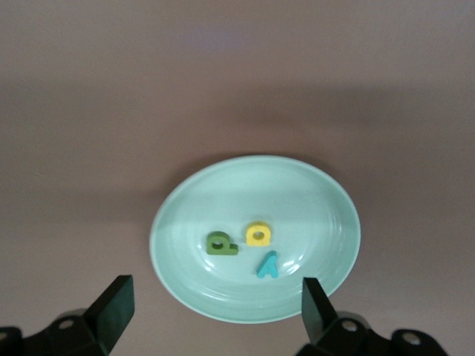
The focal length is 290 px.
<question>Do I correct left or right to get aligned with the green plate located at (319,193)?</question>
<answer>Right.</answer>
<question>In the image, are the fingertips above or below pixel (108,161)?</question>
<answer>Below.</answer>
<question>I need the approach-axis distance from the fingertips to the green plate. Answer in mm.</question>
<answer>About 107 mm.</answer>
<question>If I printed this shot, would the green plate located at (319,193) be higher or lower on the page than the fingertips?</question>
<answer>Higher.</answer>
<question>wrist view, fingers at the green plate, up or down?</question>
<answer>Up.</answer>
